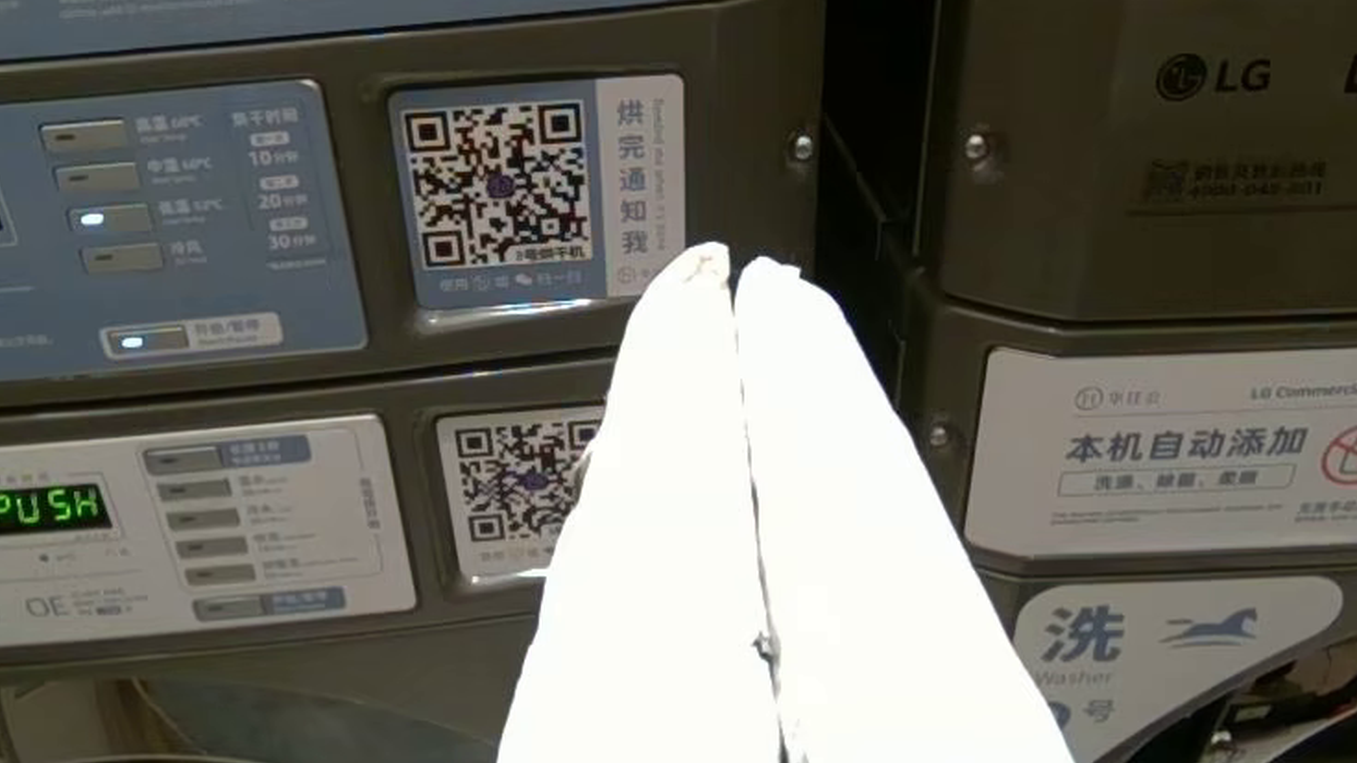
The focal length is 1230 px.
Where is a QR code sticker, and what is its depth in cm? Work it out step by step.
Position in the image: (501, 194)
Opposite edges: (410, 190), (587, 178)
Apparent size = sqrt((587 - 410)^2 + (190 - 178)^2) = 177 px
Actual size ≈ 6.1 cm
Depth = focal length * actual size / apparent size = 1230 * 6.1 / 177 = 42.4 cm
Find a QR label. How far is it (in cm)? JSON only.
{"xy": [510, 453], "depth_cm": 49.6}
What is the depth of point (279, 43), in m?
0.391
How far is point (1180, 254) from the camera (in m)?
0.456
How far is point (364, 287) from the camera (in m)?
0.444
